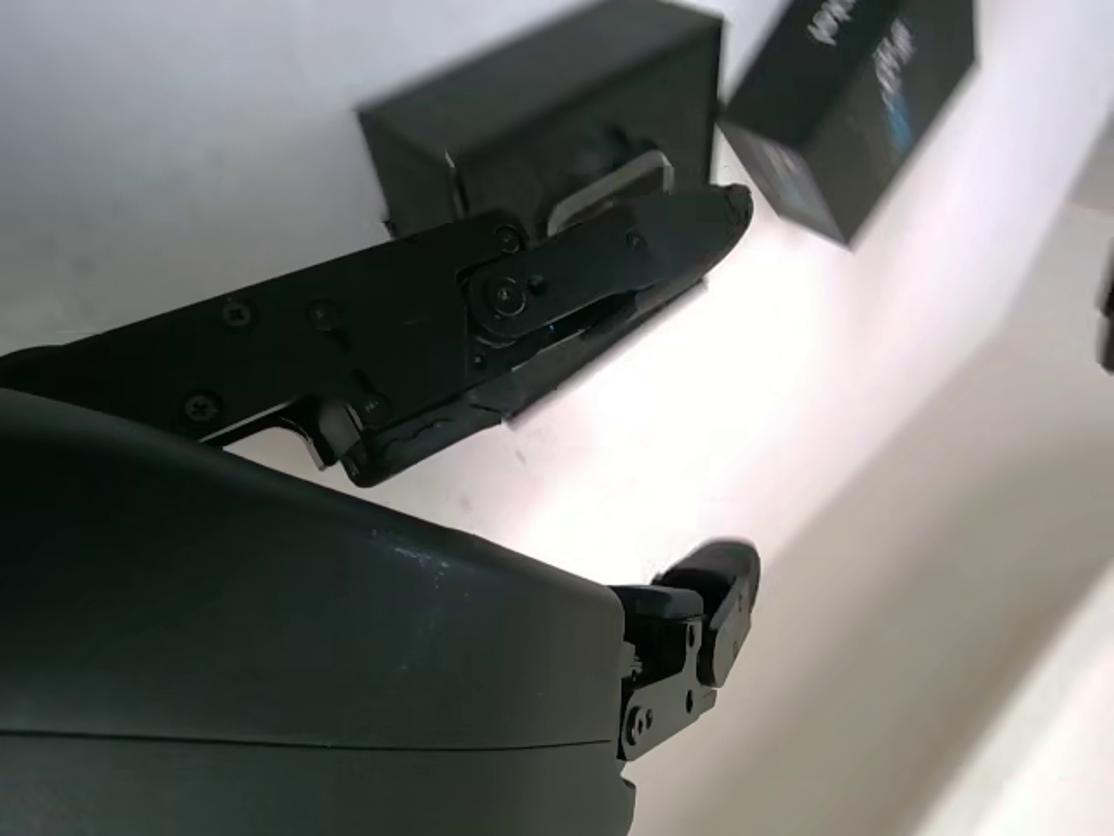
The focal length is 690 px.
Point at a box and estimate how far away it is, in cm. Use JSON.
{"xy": [542, 114], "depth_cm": 14.1}
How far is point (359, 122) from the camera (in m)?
0.153
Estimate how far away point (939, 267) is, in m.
0.542
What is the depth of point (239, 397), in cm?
7.5
